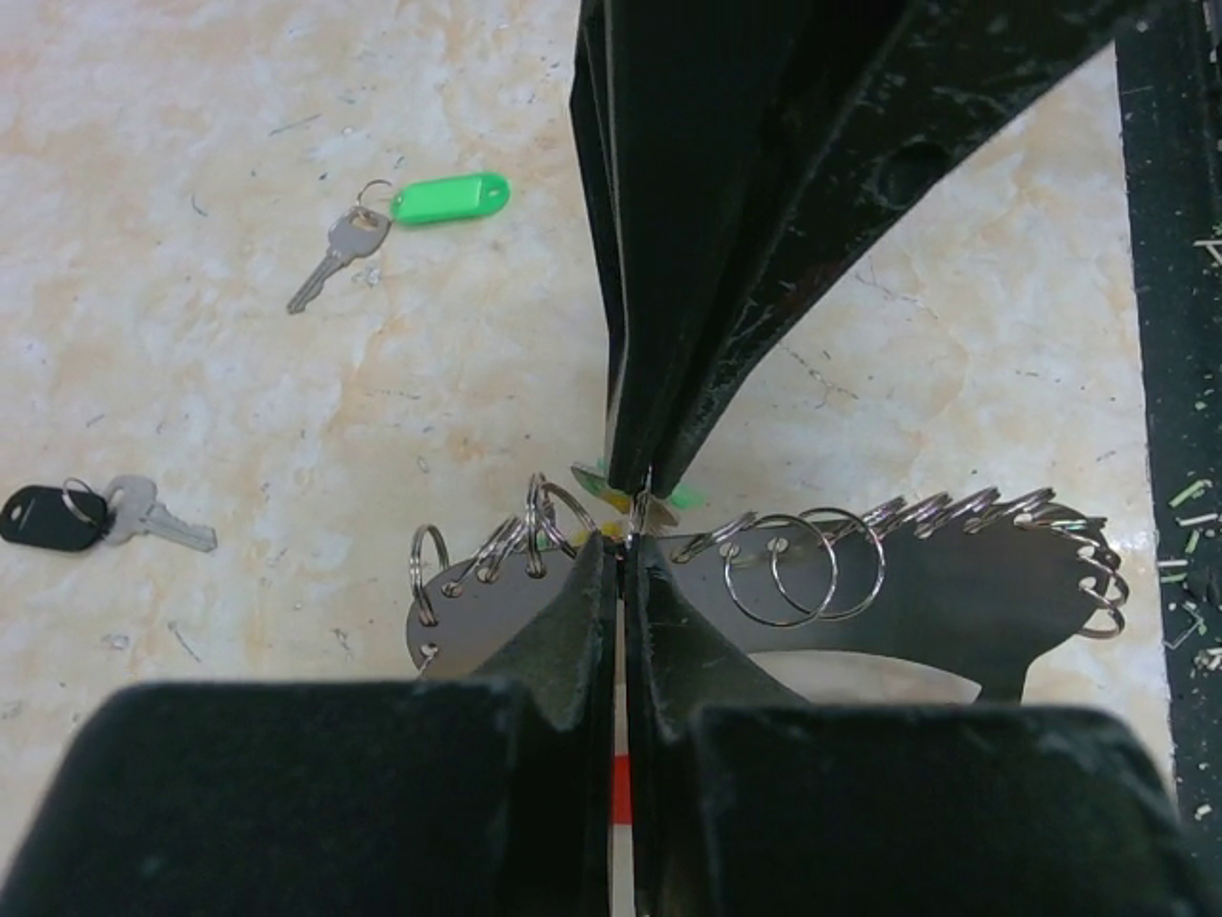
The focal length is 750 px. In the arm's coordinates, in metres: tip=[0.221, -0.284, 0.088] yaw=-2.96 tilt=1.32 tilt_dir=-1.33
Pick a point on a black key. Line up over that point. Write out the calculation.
Black key: pixel (35, 516)
Where the gripper would land: (687, 633)
Gap right in the picture ≈ -0.229 m
Gap up in the picture ≈ 0.047 m
Picture right, in the arm's axes = (cos(yaw), sin(yaw)) = (cos(-2.96), sin(-2.96)) = (-0.984, -0.181)
Picture up, in the arm's axes = (-sin(yaw), cos(yaw)) = (0.181, -0.984)
Move = gap right × picture right + gap up × picture up = -0.229 × (-0.984, -0.181) + 0.047 × (0.181, -0.984) = (0.234, -0.005) m
New position = tip + move = (0.221, -0.284) + (0.234, -0.005) = (0.455, -0.289) m
Distance to move = √(0.234² + (-0.005)²) = 0.234 m
Lined up before the move (within 0.02 m)? 0.234 ≥ 0.02, so no
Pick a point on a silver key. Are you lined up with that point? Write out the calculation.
Silver key: pixel (358, 234)
Where the gripper would land: (687, 633)
Gap right in the picture ≈ -0.125 m
Gap up in the picture ≈ 0.162 m
Picture right, in the arm's axes = (cos(yaw), sin(yaw)) = (cos(-2.96), sin(-2.96)) = (-0.984, -0.181)
Picture up, in the arm's axes = (-sin(yaw), cos(yaw)) = (0.181, -0.984)
Move = gap right × picture right + gap up × picture up = -0.125 × (-0.984, -0.181) + 0.162 × (0.181, -0.984) = (0.152, -0.137) m
New position = tip + move = (0.221, -0.284) + (0.152, -0.137) = (0.373, -0.421) m
Distance to move = √(0.152² + (-0.137)²) = 0.205 m
Lined up (within 0.02 m)? 0.205 ≥ 0.02, so no
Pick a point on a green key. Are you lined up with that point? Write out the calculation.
Green key: pixel (464, 195)
Where the gripper would land: (687, 633)
Gap right in the picture ≈ -0.078 m
Gap up in the picture ≈ 0.170 m
Picture right, in the arm's axes = (cos(yaw), sin(yaw)) = (cos(-2.96), sin(-2.96)) = (-0.984, -0.181)
Picture up, in the arm's axes = (-sin(yaw), cos(yaw)) = (0.181, -0.984)
Move = gap right × picture right + gap up × picture up = -0.078 × (-0.984, -0.181) + 0.170 × (0.181, -0.984) = (0.108, -0.153) m
New position = tip + move = (0.221, -0.284) + (0.108, -0.153) = (0.329, -0.437) m
Distance to move = √(0.108² + (-0.153)²) = 0.187 m
Lined up (within 0.02 m)? 0.187 ≥ 0.02, so no
